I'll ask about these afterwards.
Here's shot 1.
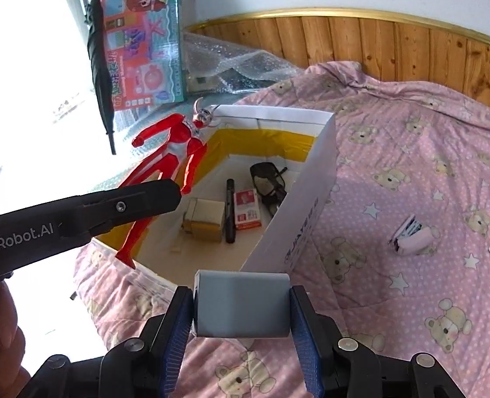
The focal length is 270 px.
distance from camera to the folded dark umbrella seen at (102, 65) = 0.70 meters
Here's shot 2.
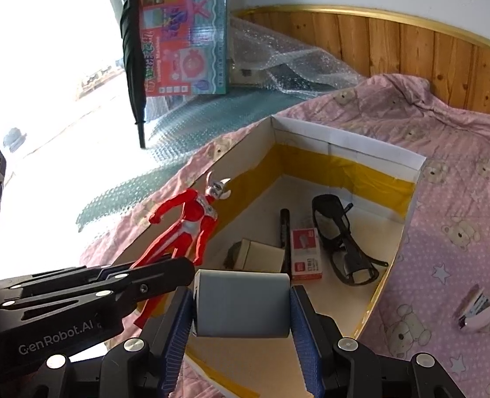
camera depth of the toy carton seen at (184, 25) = 0.68 meters
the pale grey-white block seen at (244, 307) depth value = 0.11 meters
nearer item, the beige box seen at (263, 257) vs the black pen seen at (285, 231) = the beige box
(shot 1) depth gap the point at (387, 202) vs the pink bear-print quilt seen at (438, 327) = 0.15 meters
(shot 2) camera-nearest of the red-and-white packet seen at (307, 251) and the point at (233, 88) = the red-and-white packet seen at (307, 251)
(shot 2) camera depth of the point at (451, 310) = 0.23 meters
